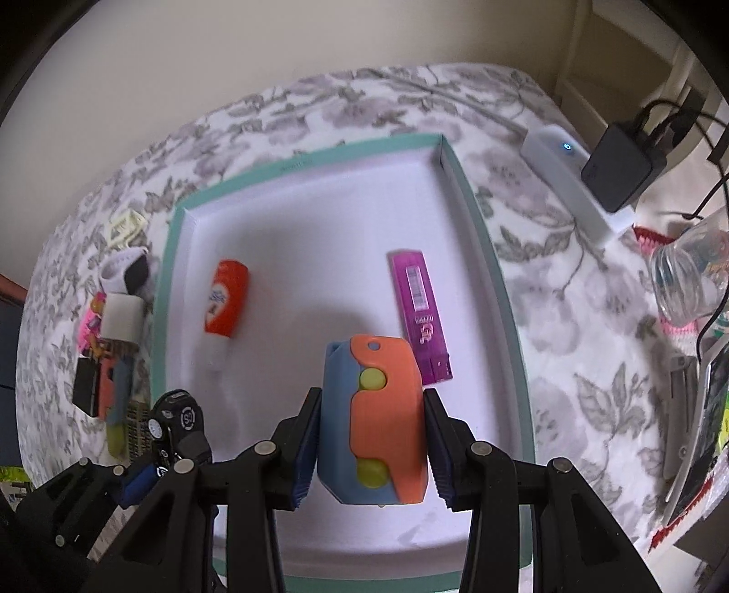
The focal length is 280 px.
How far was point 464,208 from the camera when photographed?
17.1cm

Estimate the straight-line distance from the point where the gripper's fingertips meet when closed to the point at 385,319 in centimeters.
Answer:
5.5

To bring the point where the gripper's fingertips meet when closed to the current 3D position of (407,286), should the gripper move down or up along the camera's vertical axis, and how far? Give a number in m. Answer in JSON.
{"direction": "up", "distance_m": 0.057}

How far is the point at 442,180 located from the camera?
0.191m

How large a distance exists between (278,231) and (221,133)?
21.0 centimetres

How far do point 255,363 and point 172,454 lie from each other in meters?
0.083

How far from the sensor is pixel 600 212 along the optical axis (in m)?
0.145

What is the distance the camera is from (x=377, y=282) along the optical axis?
0.576 feet

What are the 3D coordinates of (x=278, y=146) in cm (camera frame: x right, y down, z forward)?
(-9.1, -17.3, 22.8)

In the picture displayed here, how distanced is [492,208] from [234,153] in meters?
0.262

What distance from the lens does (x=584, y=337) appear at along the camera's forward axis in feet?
0.494

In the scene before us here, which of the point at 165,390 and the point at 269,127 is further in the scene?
the point at 269,127

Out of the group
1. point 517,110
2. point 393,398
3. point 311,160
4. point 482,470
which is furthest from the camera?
point 517,110

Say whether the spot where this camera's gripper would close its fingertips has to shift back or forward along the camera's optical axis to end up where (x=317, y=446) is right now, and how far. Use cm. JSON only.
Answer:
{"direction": "back", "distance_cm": 3.2}

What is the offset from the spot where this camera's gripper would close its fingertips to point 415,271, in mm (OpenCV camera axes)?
(26, -66, 34)

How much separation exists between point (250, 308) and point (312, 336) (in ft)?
0.170

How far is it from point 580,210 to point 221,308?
0.902 feet

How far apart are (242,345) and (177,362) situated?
62 mm

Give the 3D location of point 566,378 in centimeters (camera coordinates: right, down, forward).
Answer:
(12.7, 3.7, 14.6)

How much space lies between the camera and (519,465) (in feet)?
0.233

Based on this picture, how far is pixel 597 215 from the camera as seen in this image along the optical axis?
0.148 meters

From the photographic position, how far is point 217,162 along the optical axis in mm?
238

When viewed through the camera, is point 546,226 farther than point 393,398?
Yes

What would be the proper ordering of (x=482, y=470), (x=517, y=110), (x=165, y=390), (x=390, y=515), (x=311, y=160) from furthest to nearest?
(x=517, y=110) > (x=311, y=160) > (x=165, y=390) > (x=390, y=515) > (x=482, y=470)

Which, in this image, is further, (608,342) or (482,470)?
(608,342)

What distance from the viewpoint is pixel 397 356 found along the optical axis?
114mm

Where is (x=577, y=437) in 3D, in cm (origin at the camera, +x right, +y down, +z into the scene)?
(13.6, 7.5, 13.5)
